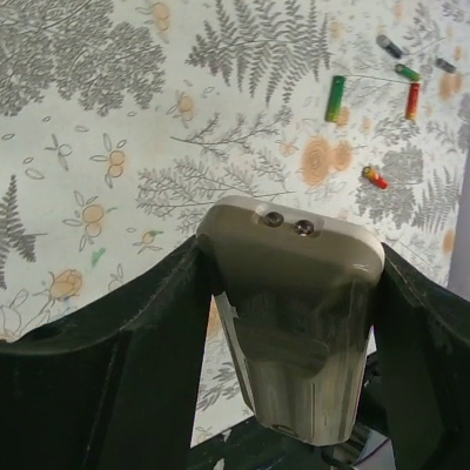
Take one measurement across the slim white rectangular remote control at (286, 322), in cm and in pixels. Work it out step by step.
Real size ≈ 4.6 cm
Endpoints: (217, 310), (367, 337)
Apparent size = √((367 - 217)² + (337 - 310)²) = 152 px
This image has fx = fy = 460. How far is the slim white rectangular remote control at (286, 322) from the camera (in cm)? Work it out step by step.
Depth = focal length · real size / apparent size = 460 · 4.6 / 152 = 13.9 cm
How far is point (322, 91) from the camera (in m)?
0.419
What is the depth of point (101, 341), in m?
0.070
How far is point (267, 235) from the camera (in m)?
0.116
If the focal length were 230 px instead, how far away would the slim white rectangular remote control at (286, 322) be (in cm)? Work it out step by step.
Depth = focal length · real size / apparent size = 230 · 4.6 / 152 = 7.0 cm
